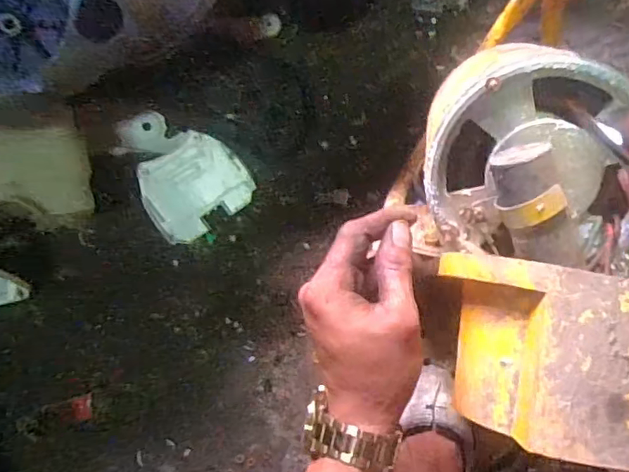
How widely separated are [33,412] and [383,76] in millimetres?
537

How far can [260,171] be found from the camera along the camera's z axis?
62.3cm

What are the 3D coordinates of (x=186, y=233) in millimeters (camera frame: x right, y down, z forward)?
(-137, -3, 617)

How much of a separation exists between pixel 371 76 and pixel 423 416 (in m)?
0.373

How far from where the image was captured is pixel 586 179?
13.79 inches

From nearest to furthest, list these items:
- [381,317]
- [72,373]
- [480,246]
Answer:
1. [381,317]
2. [480,246]
3. [72,373]

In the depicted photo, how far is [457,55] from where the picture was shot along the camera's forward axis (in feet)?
1.984

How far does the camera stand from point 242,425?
2.013 feet

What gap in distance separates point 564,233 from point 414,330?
0.396ft

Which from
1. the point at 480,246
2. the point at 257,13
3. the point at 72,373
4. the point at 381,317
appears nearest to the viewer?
the point at 381,317

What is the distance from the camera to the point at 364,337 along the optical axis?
0.295 m

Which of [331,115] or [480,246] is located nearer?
[480,246]

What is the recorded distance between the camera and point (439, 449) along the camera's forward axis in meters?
0.465

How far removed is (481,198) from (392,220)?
82 mm

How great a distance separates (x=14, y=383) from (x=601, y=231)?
23.60 inches

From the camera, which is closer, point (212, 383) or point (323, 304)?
point (323, 304)

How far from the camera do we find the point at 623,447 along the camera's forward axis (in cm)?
26.4

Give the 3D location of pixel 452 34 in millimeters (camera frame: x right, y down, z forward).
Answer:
(158, -230, 599)

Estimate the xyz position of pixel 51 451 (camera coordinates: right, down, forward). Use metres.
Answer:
(-0.289, 0.240, 0.643)

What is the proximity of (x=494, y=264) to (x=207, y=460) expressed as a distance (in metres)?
0.455

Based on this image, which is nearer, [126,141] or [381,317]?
[381,317]

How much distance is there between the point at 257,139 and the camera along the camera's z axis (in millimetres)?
619

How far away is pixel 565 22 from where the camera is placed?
1.840ft
